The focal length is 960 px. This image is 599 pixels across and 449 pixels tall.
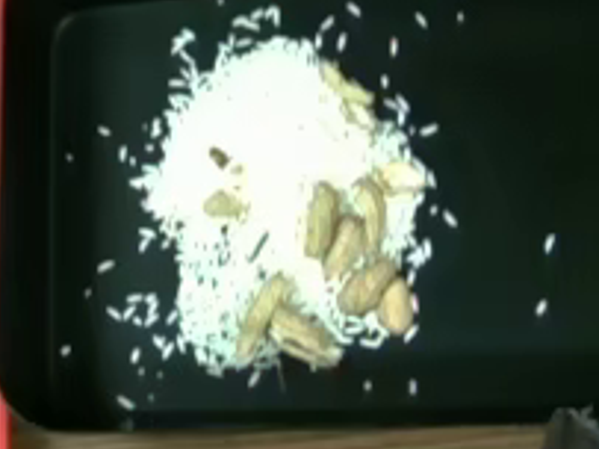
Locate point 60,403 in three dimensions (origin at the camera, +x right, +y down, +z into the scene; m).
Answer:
(-0.087, 0.066, 0.352)

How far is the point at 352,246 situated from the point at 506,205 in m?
0.06

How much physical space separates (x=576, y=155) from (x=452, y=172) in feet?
0.14

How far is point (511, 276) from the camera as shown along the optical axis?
14.52 inches

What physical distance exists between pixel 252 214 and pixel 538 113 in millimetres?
113

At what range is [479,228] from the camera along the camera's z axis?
37.3 centimetres

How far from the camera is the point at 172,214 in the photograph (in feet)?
1.23

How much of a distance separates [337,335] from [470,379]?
0.151ft

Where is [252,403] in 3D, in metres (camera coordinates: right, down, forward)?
(-0.018, 0.063, 0.357)

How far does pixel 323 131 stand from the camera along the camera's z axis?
1.236ft

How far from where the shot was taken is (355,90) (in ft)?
1.24

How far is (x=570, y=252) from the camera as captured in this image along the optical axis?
0.37m

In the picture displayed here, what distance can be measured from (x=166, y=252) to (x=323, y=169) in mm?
67

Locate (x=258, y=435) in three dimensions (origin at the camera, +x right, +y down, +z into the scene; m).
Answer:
(-0.016, 0.074, 0.358)

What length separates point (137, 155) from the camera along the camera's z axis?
38.0 centimetres

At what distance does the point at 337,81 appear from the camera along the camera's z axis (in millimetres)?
379

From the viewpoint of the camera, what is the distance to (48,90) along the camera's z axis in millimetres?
383

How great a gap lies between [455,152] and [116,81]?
134 millimetres
